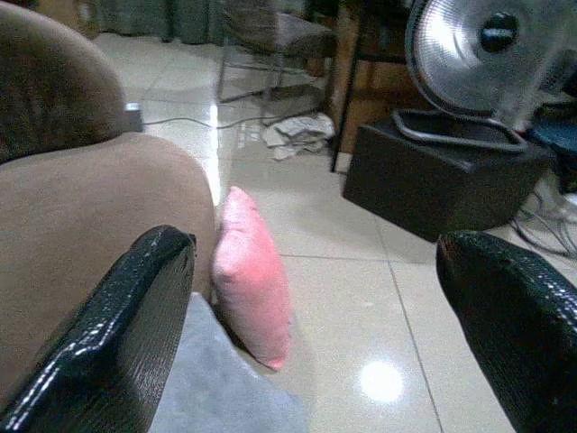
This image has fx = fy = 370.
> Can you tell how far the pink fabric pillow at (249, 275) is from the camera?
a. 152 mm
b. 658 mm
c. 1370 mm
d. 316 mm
b. 658 mm
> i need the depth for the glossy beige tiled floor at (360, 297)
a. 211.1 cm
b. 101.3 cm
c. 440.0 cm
b. 101.3 cm
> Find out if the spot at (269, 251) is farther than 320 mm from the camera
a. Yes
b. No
a. Yes
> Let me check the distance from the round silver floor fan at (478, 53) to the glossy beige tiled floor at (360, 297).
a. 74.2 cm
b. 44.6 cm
a. 74.2 cm
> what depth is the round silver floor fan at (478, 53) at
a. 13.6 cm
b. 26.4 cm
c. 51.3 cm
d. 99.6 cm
d. 99.6 cm
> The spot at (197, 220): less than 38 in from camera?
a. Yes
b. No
a. Yes
